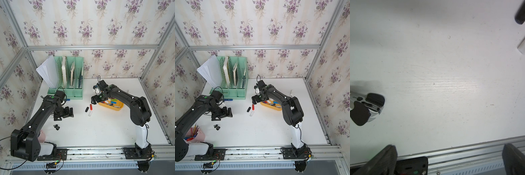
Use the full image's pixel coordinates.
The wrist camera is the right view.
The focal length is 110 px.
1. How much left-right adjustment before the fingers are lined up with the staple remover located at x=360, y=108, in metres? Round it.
0.12 m to the left, more or less.
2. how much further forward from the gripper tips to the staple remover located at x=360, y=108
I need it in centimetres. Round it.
6 cm from the fingertips.
